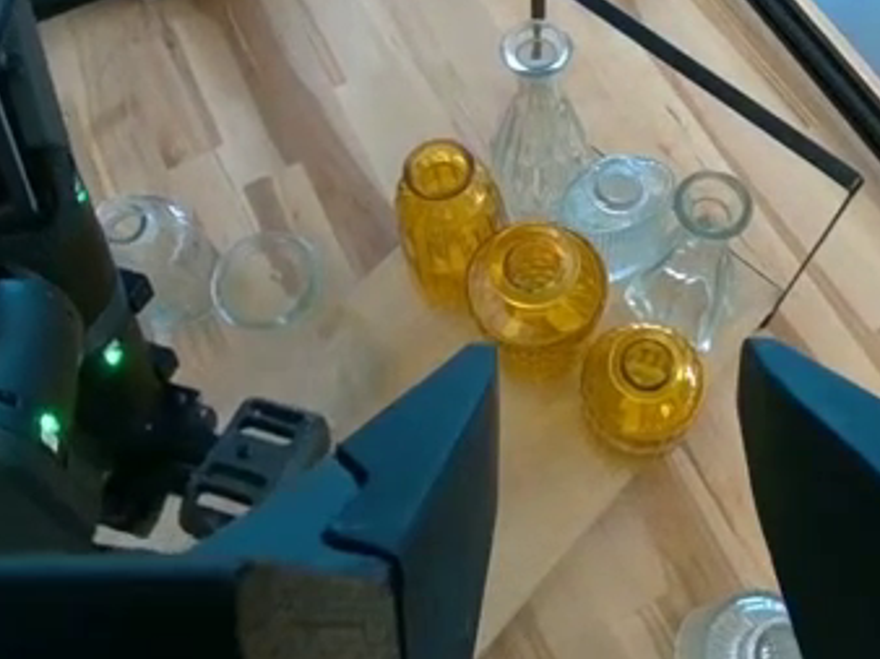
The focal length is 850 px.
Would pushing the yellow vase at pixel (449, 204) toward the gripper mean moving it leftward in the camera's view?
no
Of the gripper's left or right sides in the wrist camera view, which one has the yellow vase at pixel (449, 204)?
left
